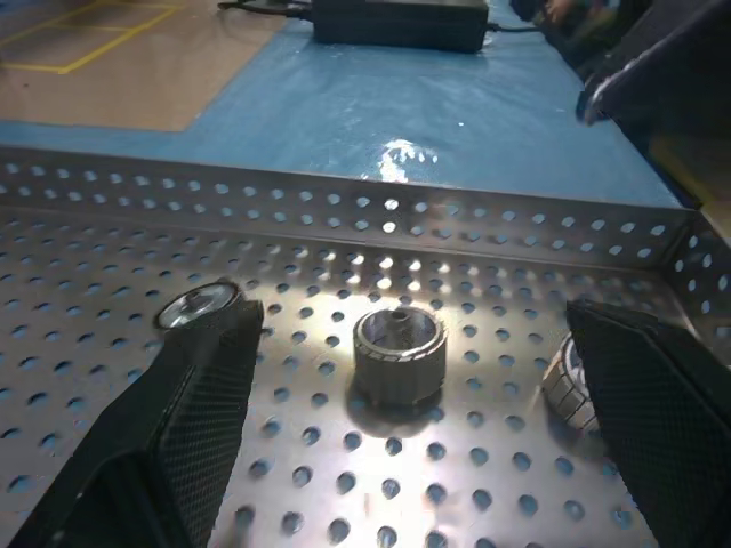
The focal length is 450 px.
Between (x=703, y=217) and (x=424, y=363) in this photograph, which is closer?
(x=424, y=363)

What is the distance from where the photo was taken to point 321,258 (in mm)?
237

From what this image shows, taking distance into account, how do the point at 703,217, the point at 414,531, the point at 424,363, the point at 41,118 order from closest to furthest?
the point at 414,531, the point at 424,363, the point at 703,217, the point at 41,118

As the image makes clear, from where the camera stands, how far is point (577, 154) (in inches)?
13.36

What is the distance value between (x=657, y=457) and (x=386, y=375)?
4.00 inches

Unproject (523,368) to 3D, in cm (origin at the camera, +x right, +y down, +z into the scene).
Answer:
(6.7, 3.7, 18.7)

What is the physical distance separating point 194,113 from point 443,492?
1.188 feet

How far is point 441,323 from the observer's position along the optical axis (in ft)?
0.559

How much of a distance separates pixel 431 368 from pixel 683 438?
0.104 meters

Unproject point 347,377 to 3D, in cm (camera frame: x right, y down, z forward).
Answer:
(-0.6, 3.9, 18.2)

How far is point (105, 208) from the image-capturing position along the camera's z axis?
256mm

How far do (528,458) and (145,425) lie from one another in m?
0.138

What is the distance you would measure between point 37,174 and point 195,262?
4.35 inches

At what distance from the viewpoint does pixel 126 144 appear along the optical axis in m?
0.334

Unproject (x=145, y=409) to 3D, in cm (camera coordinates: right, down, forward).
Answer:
(-3.1, 1.8, 6.3)

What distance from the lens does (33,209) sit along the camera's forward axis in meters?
0.263

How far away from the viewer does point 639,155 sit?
347 millimetres

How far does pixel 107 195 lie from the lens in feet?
0.828

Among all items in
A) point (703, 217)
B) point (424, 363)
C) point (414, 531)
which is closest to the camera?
point (414, 531)

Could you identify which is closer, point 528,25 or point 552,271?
point 552,271

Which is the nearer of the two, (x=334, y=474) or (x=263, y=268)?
(x=334, y=474)

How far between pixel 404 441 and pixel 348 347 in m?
0.048

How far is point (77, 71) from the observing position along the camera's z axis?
0.456 meters
